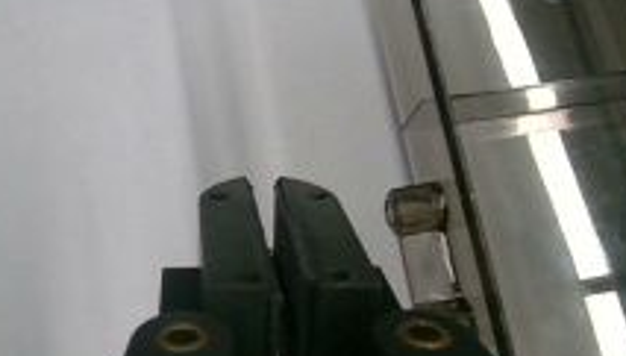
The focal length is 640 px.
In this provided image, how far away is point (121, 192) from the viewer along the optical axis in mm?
213

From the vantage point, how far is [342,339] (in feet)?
0.256

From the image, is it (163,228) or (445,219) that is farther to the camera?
(163,228)

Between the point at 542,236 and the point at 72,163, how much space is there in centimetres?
16.4

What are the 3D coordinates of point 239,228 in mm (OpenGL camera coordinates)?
(-11, -7, -90)

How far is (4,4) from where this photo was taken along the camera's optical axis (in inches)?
8.82

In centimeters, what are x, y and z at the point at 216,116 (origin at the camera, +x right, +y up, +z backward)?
(-3.5, 2.2, -22.6)

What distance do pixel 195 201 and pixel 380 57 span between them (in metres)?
0.088

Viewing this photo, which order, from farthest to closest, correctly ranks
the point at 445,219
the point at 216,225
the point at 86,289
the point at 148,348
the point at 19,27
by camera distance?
the point at 19,27
the point at 86,289
the point at 445,219
the point at 216,225
the point at 148,348

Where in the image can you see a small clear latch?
(421, 222)

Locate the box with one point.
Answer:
[615, 127]

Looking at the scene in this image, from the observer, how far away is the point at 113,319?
20.1cm

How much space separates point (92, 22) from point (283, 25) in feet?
0.234

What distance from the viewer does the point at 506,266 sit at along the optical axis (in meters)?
0.229

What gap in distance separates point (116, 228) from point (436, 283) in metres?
0.116

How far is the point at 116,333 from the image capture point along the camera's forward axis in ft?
0.654

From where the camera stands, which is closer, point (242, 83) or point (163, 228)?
point (163, 228)

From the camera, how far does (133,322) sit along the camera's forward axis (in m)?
0.201

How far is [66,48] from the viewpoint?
0.733ft
